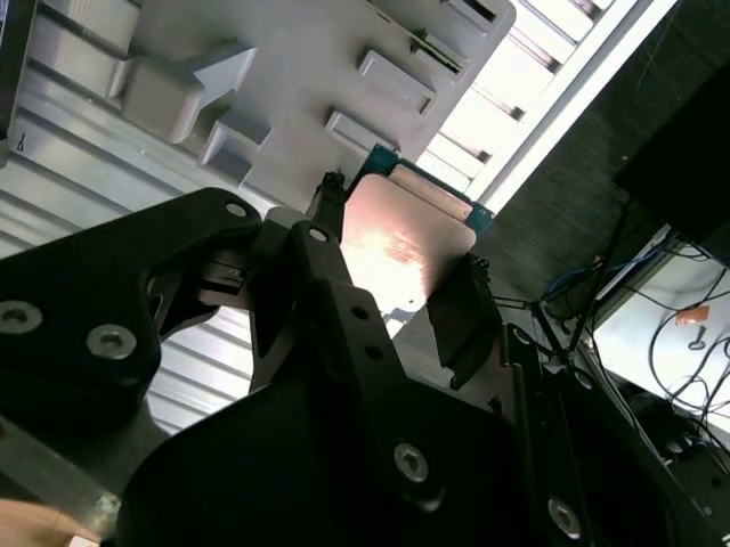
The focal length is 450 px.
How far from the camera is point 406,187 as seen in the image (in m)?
0.14

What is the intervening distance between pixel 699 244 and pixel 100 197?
42.50 inches

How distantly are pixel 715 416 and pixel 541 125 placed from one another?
1.78 metres

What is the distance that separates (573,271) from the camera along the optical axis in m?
1.39

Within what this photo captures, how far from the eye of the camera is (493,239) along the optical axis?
1.35 m

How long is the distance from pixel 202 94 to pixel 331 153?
155mm

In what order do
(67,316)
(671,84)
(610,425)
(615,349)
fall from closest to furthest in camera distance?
(67,316) → (610,425) → (671,84) → (615,349)

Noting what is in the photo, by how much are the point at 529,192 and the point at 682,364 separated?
767mm

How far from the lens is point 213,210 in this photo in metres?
0.10

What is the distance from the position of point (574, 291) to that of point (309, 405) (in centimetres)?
143.7

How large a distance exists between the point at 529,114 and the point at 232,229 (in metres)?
0.31

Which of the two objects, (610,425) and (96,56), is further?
(96,56)

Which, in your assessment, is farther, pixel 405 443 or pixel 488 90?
pixel 488 90

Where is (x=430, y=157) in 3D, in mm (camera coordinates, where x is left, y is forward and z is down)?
(-54, 361, -91)

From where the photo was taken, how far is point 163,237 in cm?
8.7

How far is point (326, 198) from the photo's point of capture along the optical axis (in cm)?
13.2

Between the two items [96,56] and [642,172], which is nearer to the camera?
[96,56]

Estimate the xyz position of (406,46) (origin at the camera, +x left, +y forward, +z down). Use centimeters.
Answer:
(-3.0, 31.1, -15.6)

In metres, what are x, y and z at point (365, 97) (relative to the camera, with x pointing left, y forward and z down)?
(-0.002, 0.329, -0.127)

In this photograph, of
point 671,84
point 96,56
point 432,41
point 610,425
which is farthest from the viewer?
point 671,84

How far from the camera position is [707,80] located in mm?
1106

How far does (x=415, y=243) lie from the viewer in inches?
5.67

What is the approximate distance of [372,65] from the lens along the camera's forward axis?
1.008 ft
